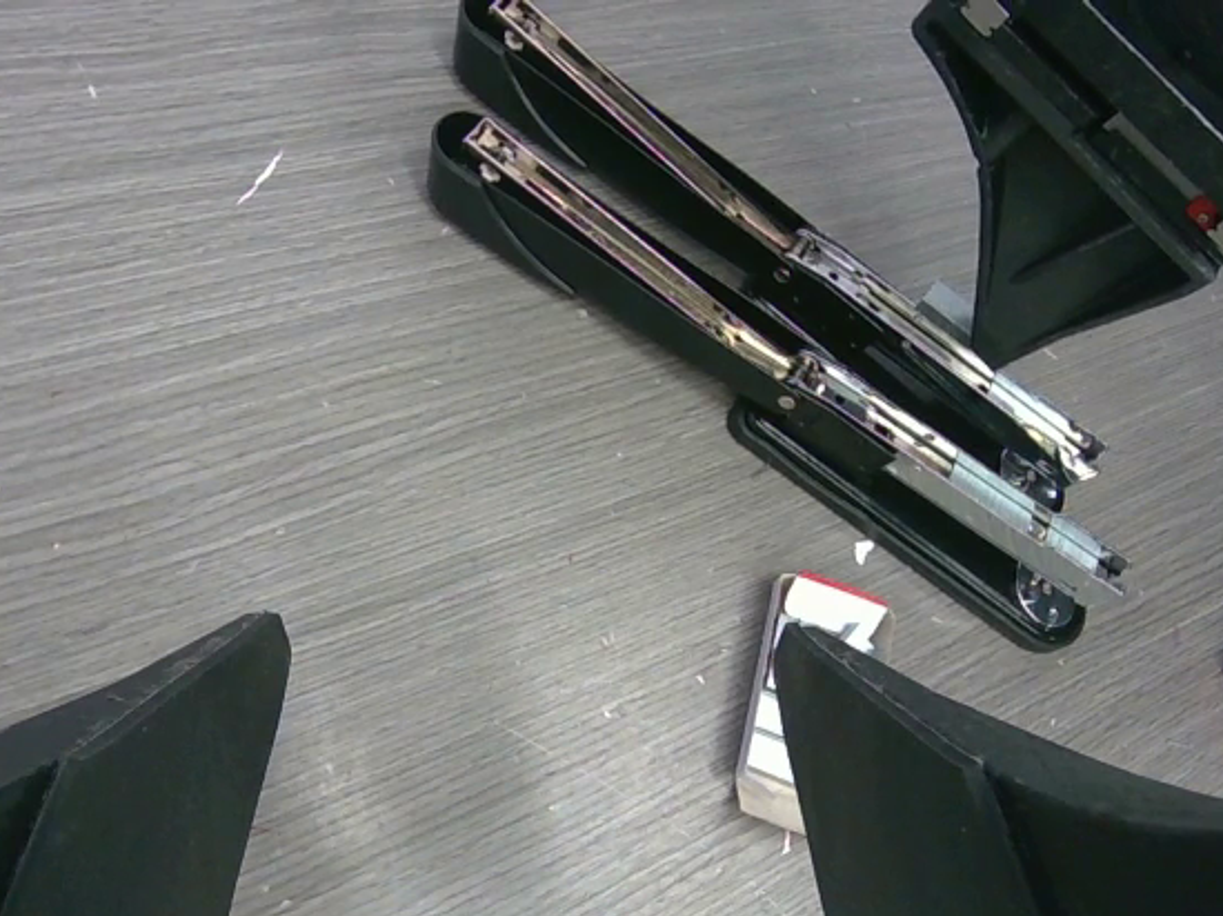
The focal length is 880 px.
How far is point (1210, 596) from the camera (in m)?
0.36
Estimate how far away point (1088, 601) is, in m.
0.31
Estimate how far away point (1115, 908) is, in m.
0.06
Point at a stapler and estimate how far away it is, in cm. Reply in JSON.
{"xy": [868, 399], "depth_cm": 29.1}
